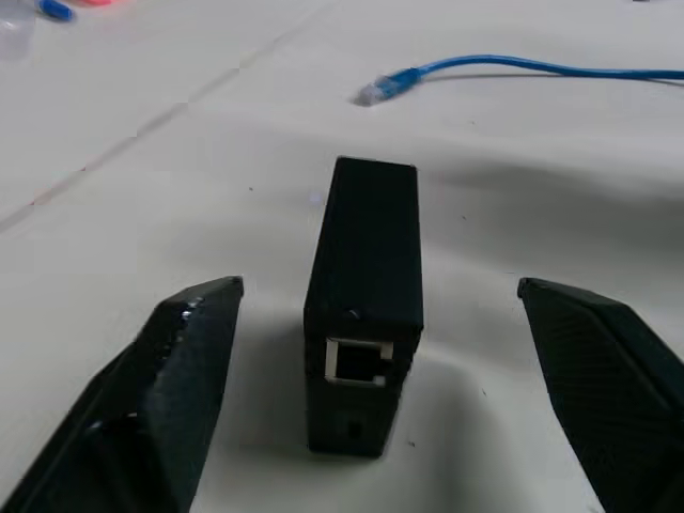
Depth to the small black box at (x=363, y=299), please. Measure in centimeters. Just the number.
7.4
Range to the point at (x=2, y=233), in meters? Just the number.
0.149
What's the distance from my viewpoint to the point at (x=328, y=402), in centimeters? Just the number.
8.4
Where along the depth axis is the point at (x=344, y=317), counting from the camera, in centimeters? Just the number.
7.1
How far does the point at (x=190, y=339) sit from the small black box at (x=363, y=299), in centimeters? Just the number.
3.0
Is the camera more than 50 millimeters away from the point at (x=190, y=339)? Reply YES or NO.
YES
